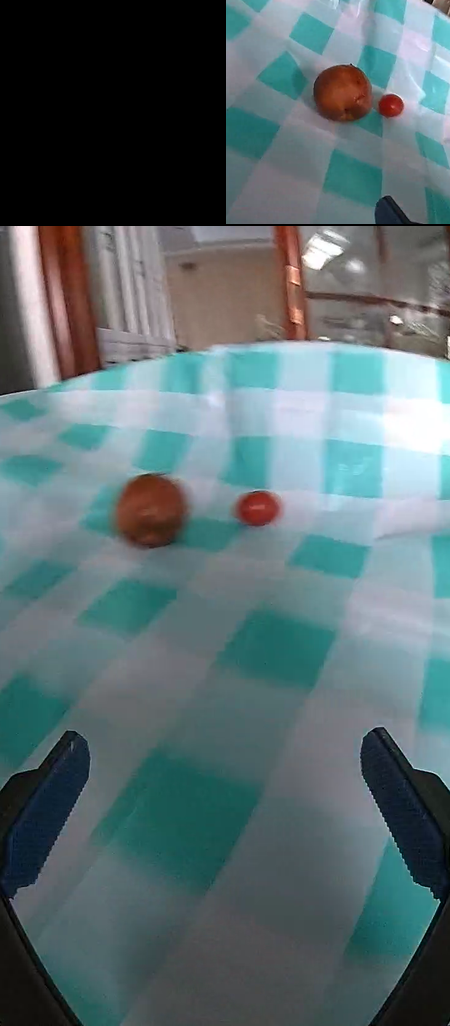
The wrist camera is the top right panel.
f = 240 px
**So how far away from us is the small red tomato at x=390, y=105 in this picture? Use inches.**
~13.0in

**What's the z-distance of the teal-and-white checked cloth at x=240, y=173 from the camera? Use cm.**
~17.0cm

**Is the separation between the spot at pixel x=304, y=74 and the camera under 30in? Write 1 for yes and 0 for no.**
1

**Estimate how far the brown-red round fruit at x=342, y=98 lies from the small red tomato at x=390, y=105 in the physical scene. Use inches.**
~4.2in

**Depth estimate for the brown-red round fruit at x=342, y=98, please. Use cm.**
~24.8cm

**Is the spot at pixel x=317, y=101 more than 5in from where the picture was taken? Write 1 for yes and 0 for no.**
1

